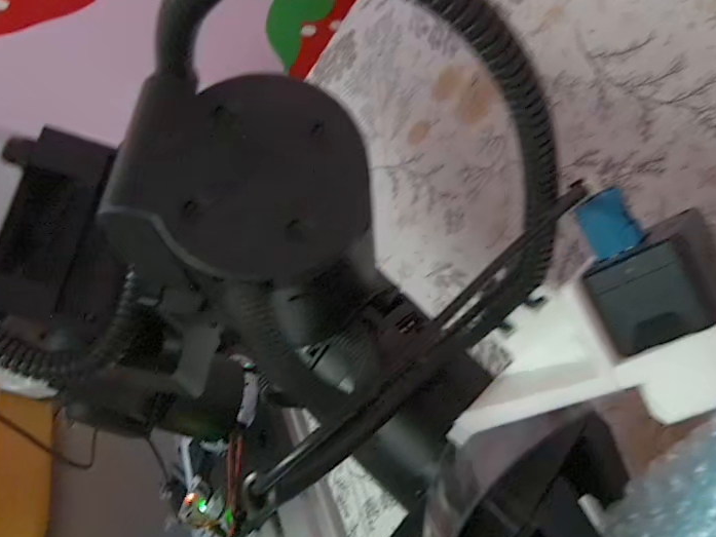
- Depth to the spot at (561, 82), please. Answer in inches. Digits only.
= 16.4
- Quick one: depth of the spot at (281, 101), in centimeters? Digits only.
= 19.0
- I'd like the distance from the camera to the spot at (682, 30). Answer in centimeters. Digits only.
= 35.8
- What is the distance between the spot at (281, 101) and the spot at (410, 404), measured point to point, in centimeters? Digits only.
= 10.0
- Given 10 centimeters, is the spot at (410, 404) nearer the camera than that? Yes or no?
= no
